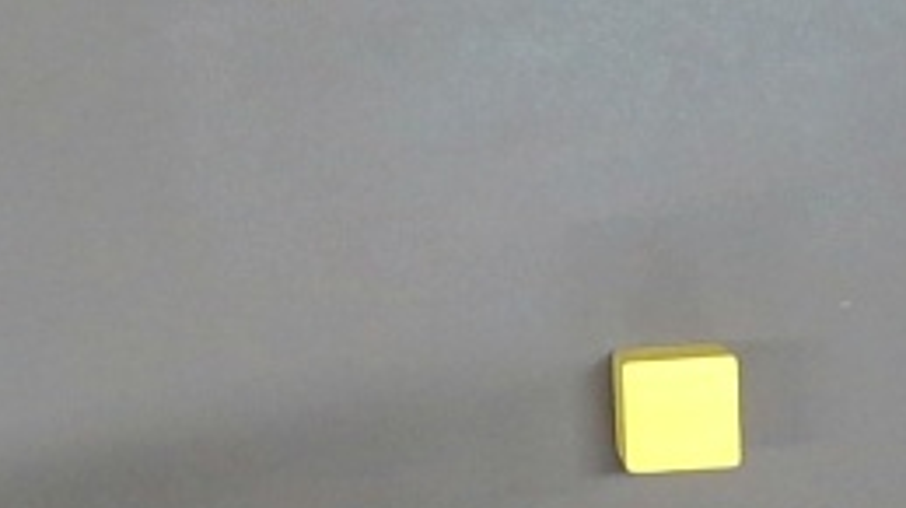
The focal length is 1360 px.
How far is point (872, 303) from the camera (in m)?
0.624
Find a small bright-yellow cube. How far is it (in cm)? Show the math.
Location: (673, 394)
Edge pixels: (674, 349), (681, 472)
Apparent span = √((681 − 674)² + (472 − 349)²) = 123 px
Physical span ≈ 5.3 cm
Depth = focal length × physical span / apparent span = 1360 × 5.3 / 123 = 58.6 cm
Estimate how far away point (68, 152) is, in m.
0.615
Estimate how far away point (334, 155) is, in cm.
61.4
